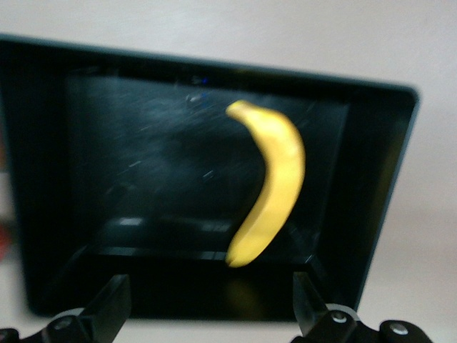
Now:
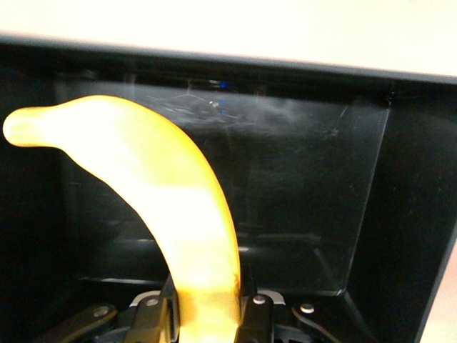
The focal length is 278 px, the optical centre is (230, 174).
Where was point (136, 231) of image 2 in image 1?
[132, 208]
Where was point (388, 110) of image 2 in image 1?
[346, 106]
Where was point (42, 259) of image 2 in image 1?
[54, 229]
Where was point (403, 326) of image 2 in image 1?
[354, 278]
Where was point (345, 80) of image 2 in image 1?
[309, 82]
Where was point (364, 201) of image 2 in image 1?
[328, 181]
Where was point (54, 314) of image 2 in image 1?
[65, 277]
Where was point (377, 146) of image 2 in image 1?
[338, 135]
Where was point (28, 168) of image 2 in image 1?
[44, 150]
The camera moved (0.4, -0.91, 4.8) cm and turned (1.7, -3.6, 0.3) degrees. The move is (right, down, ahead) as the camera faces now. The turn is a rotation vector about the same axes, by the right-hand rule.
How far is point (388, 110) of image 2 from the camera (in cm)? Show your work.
Same point in image 1: (346, 106)
Lens distortion: small
Corrected for the turn = (346, 106) rotated by (-1.7, 3.6, -0.3) degrees = (366, 112)
Parallax in x = 366 - 388 = -22 px
Pixels from centre = 366 - 230 = 136 px
Depth = (focal length * move right - pixels from centre * move ahead) / parallax = (278 * 0.4 - 136 * 4.8) / (-22) = (111.2 - 652.8) / (-22) = -541.6 / (-22) = 24.6 cm
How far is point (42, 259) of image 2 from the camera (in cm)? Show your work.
Same point in image 1: (54, 229)
Lens distortion: small
Corrected for the turn = (54, 229) rotated by (-1.7, 3.6, -0.3) degrees = (77, 236)
Parallax in x = 77 - 42 = 35 px
Pixels from centre = 77 - 230 = -153 px
Depth = (focal length * move right - pixels from centre * move ahead) / parallax = (278 * 0.4 - (-153) * 4.8) / 35 = (111.2 - (-734.4)) / 35 = 845.6 / 35 = 24.2 cm
